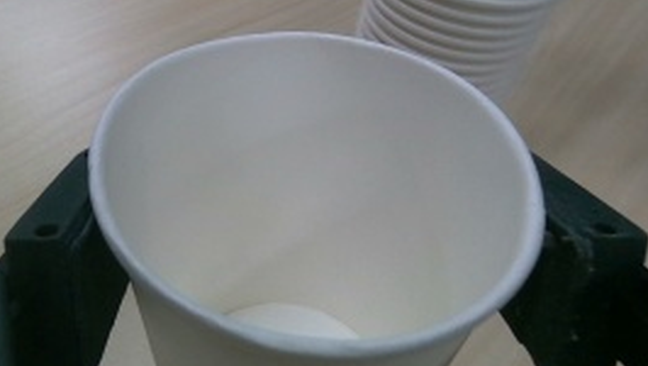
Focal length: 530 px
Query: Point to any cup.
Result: (317, 176)
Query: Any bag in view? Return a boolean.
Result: false
